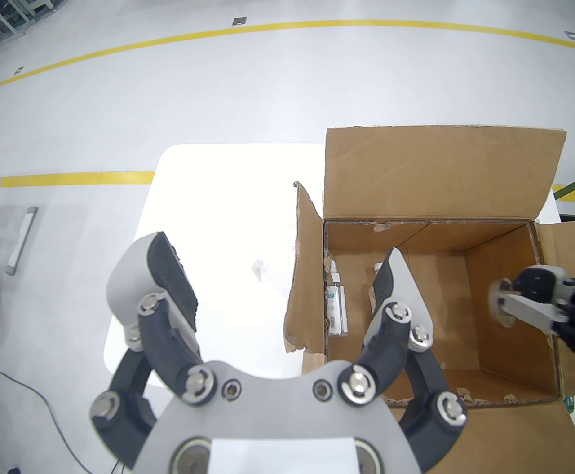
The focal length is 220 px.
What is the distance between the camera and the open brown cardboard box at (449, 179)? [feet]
0.9
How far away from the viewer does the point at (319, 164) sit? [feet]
1.7
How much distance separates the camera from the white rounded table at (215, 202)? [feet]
1.7
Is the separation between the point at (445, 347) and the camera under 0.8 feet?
No
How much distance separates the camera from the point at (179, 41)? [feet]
5.7
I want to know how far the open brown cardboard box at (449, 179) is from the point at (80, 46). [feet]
11.3
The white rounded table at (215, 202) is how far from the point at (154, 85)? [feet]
5.7
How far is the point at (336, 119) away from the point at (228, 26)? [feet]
4.6
